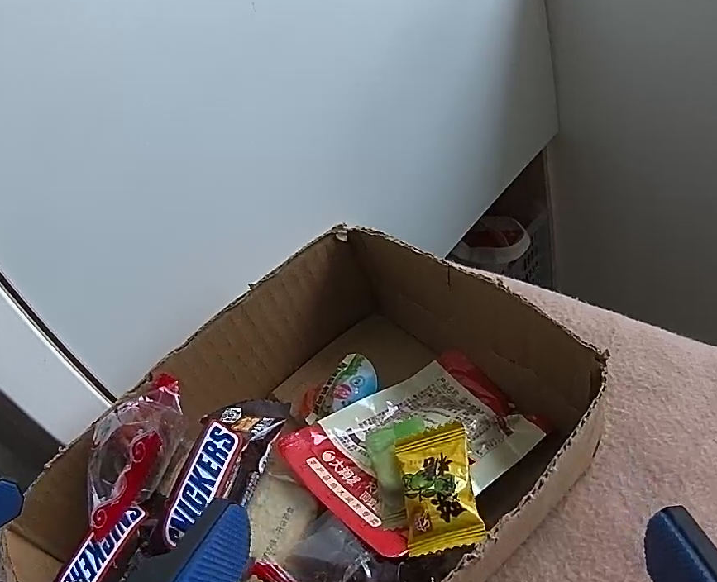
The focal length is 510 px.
Question: the depth at pixel (366, 188)? In meters, please.
Answer: 0.414

Question: If I'm looking through this camera, how far away is pixel (272, 111)? In meters, please.
Answer: 0.326

Question: Between pixel (708, 125) and pixel (343, 560), which is at greater depth?
Answer: pixel (708, 125)

Question: Determine whether pixel (430, 190) or pixel (157, 165) is closer to the camera.
Answer: pixel (157, 165)

Question: Need depth of pixel (151, 412) from the camera. In meters, please.
Answer: 0.188

Question: Distance, pixel (366, 188) to pixel (343, 560)? In meters, please.
Answer: 0.312

Question: How far apart, point to point, are pixel (708, 125) and pixel (430, 190)? In meters, please.
Answer: 0.363

